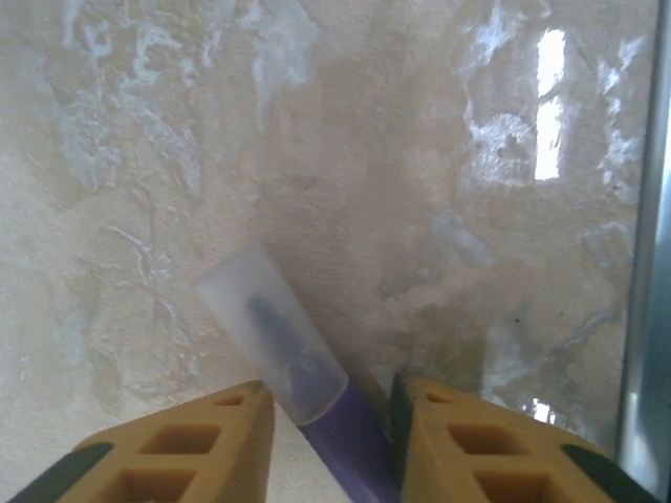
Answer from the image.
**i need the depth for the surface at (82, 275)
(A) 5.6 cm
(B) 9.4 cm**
B

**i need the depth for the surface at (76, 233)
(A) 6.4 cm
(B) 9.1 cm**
B

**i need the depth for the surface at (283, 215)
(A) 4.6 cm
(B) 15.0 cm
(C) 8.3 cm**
C

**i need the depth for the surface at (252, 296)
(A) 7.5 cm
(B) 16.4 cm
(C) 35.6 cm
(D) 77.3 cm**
A

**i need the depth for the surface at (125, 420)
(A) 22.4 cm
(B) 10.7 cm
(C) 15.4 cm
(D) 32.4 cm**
B

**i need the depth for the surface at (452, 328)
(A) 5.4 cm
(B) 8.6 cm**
B

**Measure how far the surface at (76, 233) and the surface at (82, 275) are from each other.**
1.0 cm

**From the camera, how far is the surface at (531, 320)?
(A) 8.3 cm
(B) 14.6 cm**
A

